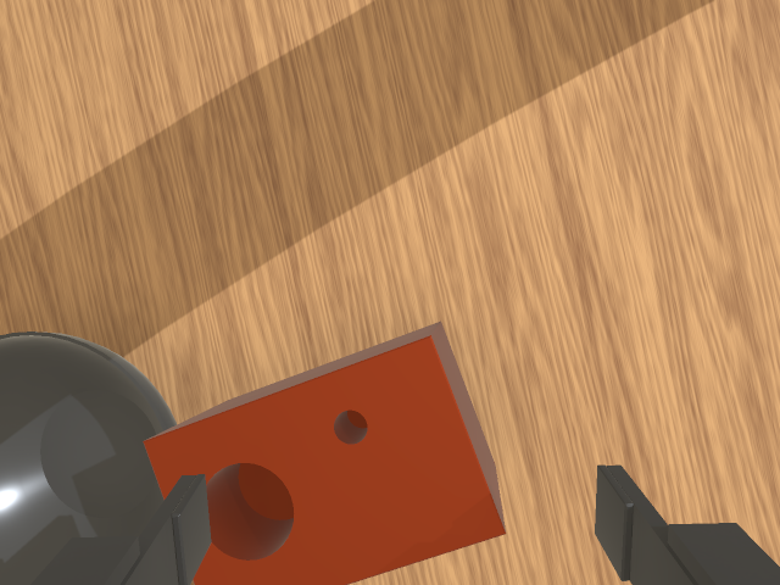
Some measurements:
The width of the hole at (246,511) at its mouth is 3.2 centimeters.
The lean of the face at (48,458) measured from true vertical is 90 deg.
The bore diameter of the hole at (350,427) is 1.1 centimeters.
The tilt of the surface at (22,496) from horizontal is 43 deg.
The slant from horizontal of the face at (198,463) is 0 deg.
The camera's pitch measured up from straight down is 7 deg.
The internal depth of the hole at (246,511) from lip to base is 3.4 centimeters.
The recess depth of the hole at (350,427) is 2.2 centimeters.
